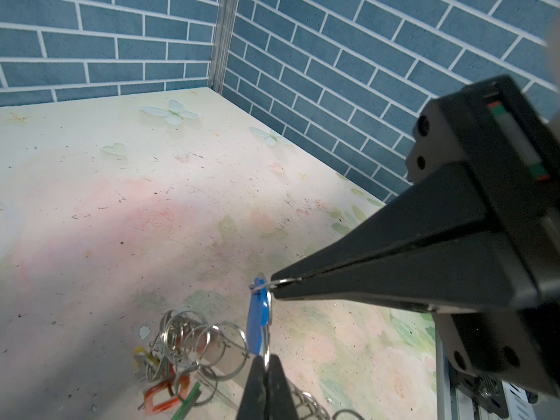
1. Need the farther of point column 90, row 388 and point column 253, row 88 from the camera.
point column 253, row 88
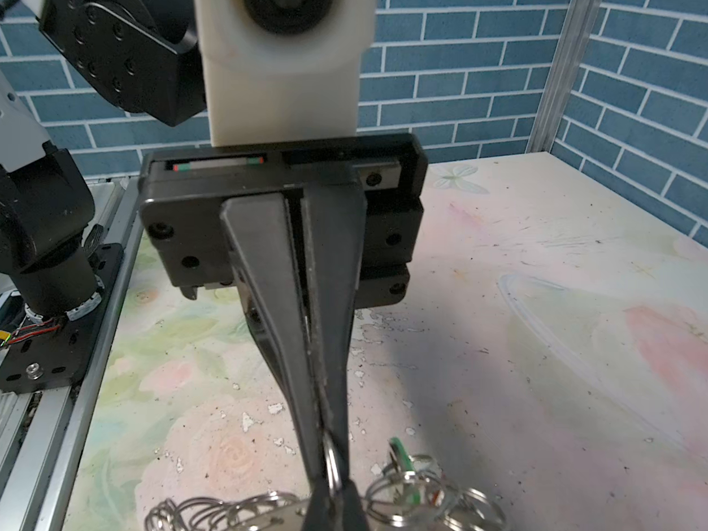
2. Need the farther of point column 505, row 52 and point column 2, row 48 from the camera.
point column 505, row 52
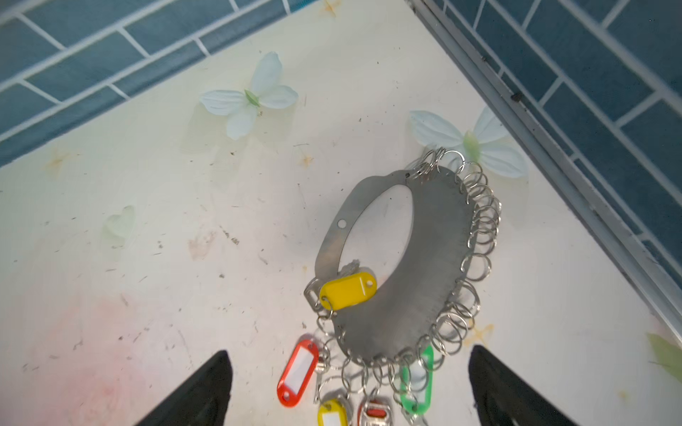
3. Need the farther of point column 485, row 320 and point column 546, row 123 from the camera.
point column 546, row 123
